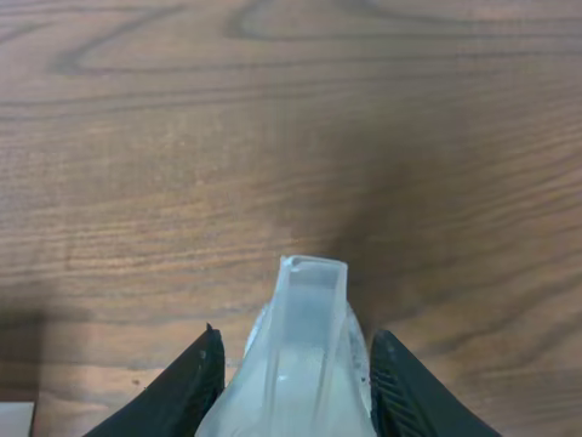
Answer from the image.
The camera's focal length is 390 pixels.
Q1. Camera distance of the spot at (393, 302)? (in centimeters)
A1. The depth is 23.0 centimeters.

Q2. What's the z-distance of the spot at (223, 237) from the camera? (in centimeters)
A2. The depth is 25.1 centimeters.

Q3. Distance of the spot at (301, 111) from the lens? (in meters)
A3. Maybe 0.272 meters.

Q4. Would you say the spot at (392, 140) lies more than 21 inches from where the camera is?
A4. No

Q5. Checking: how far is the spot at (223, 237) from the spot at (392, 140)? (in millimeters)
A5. ~127 millimeters

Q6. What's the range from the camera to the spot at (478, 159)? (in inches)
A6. The depth is 9.9 inches.

